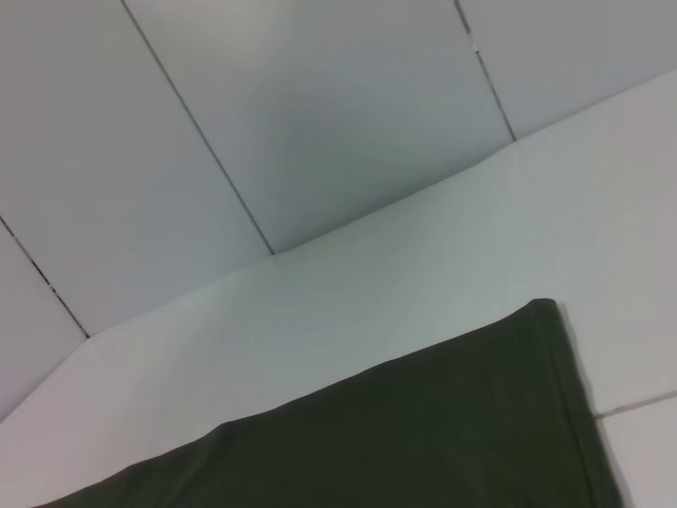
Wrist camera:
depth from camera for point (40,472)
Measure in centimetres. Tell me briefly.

Point (40,472) sits 70.6 centimetres from the camera.

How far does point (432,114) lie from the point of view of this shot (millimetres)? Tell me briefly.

The distance between the lens and point (432,114) is 888 millimetres.

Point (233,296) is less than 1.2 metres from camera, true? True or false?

True.

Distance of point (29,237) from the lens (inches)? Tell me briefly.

The z-distance from the camera to point (29,237) is 43.3 inches.

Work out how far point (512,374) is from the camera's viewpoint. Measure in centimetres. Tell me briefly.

Point (512,374) has a depth from the camera of 41.5 centimetres.

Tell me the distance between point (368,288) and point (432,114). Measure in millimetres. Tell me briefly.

distance from point (368,288) to point (432,114) is roughly 317 millimetres

